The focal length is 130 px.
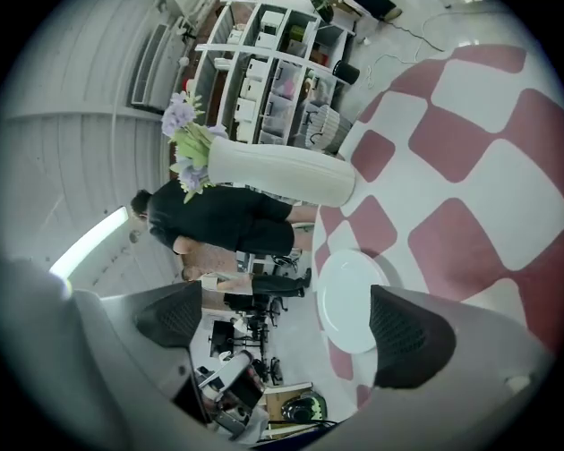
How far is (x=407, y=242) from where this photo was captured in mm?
116

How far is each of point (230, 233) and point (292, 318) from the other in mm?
2074

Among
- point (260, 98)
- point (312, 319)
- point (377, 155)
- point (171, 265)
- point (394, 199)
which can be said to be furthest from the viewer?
point (171, 265)

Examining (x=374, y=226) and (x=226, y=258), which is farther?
(x=226, y=258)

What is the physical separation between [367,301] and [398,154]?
7.59 inches

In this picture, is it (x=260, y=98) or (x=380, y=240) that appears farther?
(x=260, y=98)

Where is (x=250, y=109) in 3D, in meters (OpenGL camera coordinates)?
(-0.368, 1.332, -1.247)

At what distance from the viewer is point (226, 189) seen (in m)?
0.790

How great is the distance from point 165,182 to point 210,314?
421.1 cm

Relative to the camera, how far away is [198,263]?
3.164 metres

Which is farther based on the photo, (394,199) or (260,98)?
(260,98)

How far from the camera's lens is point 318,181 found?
7.93 inches

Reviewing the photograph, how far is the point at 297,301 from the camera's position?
6.444ft

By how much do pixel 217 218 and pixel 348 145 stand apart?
2.312ft

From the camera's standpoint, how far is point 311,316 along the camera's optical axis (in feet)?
5.034

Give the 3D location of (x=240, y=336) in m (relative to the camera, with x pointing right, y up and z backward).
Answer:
(-1.393, -3.721, -3.744)

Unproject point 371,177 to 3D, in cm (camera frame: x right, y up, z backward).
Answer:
(13.4, 7.1, -17.4)

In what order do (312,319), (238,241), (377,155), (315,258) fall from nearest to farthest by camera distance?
(377,155) → (315,258) → (238,241) → (312,319)

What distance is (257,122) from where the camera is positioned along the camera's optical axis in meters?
1.376

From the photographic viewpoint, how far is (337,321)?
0.191 m

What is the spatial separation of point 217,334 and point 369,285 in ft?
17.603

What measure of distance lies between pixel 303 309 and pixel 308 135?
2211 mm

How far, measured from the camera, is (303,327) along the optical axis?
1.668m
